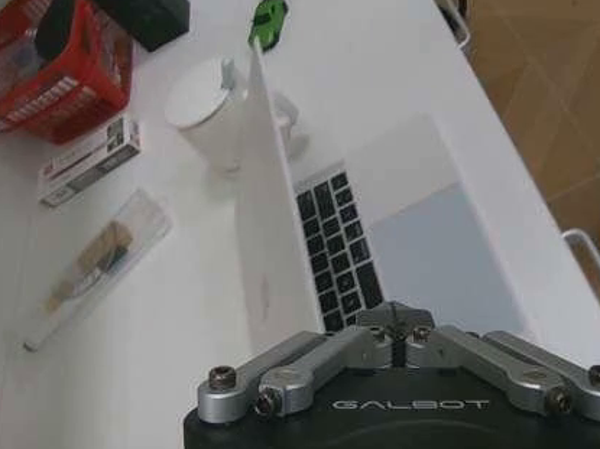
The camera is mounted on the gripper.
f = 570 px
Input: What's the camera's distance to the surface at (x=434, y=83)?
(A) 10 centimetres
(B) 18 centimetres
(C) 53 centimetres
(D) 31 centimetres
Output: (C)
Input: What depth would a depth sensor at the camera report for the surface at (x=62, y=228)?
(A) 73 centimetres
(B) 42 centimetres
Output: (A)
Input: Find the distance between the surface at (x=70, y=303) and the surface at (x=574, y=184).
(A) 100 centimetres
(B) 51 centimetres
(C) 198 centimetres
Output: (A)
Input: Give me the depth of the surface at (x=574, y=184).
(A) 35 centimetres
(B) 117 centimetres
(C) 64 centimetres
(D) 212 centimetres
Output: (B)
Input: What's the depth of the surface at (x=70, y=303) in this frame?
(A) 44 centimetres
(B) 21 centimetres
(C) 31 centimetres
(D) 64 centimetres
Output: (D)
